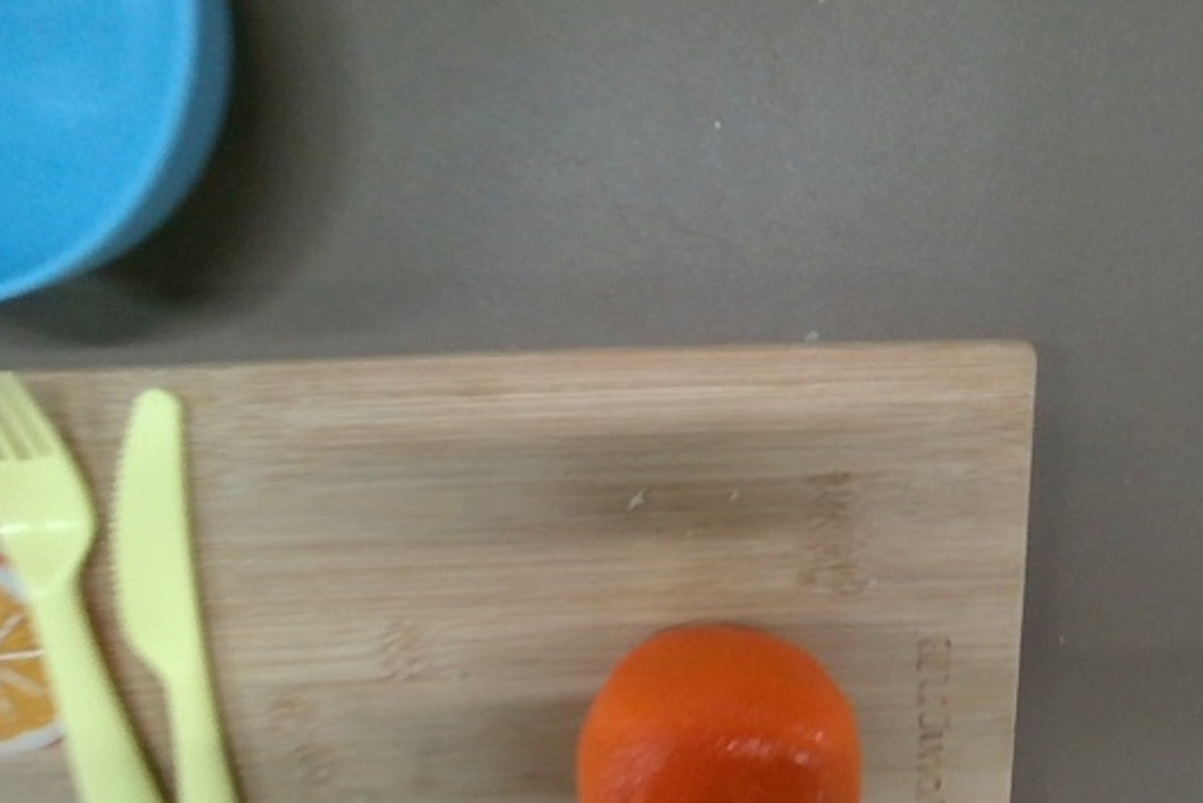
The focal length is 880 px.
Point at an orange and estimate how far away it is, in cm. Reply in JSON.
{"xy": [722, 740], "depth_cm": 20.6}
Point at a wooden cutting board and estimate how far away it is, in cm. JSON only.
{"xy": [442, 540], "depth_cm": 24.4}
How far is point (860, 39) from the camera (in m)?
0.233
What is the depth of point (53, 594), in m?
0.237
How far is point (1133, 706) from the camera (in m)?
0.281
